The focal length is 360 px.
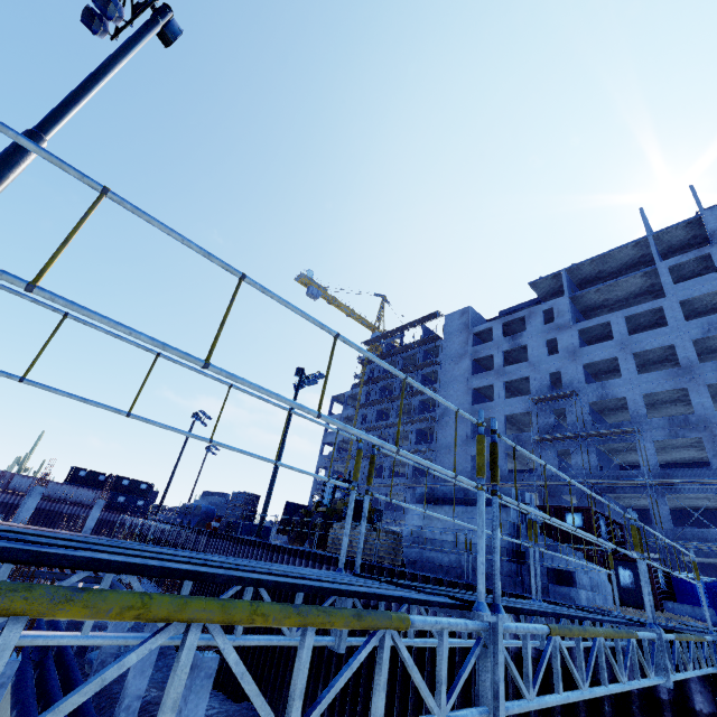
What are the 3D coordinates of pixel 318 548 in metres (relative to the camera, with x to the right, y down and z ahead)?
(-2.11, 10.06, 18.98)

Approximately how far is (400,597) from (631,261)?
4802 cm

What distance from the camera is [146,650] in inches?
45.6

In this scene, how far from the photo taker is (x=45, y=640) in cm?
199

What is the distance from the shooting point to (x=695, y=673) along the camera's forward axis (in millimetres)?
5188

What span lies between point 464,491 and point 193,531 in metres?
21.5

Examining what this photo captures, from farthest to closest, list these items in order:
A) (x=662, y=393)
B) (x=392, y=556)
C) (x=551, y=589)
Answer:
(x=662, y=393) > (x=392, y=556) > (x=551, y=589)

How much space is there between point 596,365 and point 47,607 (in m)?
42.1

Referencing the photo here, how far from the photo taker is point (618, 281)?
36000 mm

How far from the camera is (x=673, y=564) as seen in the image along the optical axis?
24297mm

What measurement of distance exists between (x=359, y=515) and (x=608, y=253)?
37984mm

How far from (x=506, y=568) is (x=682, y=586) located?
18.4 metres

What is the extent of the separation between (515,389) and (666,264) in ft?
59.8

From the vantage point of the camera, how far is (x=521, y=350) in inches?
1660

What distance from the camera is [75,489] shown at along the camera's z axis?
174 ft

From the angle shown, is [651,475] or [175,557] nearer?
[175,557]

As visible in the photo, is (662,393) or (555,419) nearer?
(662,393)

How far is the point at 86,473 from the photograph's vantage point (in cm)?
5834

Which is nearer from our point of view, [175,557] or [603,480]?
[175,557]

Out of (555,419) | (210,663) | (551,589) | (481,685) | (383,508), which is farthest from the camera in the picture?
(383,508)

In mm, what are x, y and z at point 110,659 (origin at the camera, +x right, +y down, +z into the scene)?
(-11551, 14002, 16688)

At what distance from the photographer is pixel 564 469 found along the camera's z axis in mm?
36219

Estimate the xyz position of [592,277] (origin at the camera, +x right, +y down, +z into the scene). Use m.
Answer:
(26.84, -9.33, 41.19)
